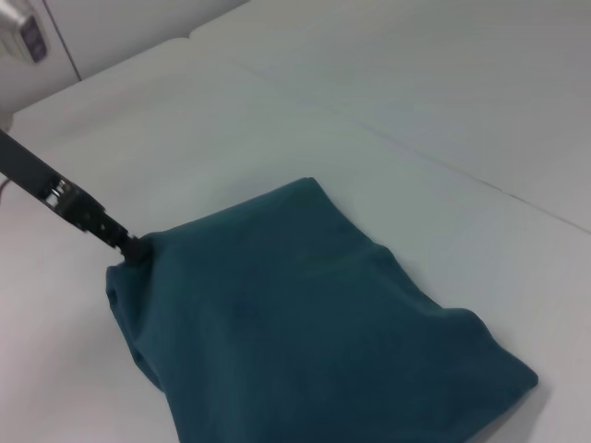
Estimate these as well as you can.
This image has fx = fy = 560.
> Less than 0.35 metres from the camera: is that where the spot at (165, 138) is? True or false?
False.
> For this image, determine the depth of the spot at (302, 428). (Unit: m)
Roughly 0.389 metres.
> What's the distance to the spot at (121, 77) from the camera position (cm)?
Roughly 82.3 centimetres.
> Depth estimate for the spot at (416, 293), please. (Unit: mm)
Roughly 463 millimetres.
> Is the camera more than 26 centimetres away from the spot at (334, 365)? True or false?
True.
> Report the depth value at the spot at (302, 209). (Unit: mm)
Roughly 556 millimetres.
